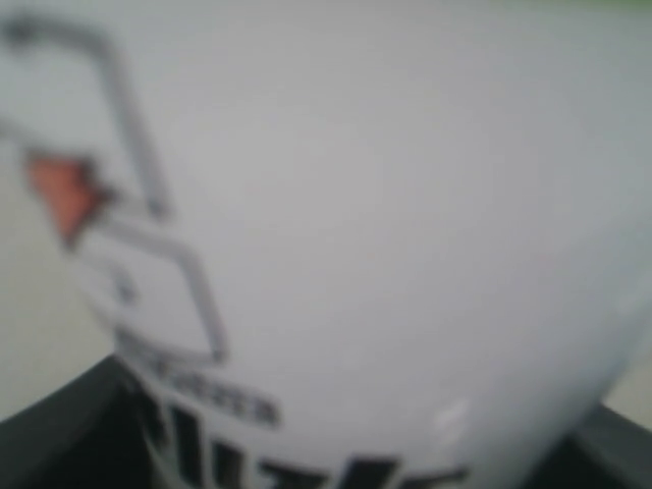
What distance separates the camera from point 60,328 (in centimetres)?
19.1

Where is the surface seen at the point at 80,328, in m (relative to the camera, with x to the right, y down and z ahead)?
(-0.091, 0.040, 0.190)

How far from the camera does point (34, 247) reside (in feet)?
0.75

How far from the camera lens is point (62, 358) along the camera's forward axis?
0.18 metres

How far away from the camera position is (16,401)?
0.17 meters

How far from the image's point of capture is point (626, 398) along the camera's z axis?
150 mm

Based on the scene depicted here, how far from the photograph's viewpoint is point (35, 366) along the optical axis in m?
0.18

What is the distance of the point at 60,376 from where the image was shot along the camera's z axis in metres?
0.17

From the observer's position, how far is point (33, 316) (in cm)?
19.8

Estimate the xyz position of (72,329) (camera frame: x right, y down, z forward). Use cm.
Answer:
(-9.4, 4.0, 19.0)

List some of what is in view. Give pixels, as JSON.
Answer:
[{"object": "bottle", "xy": [387, 234]}]
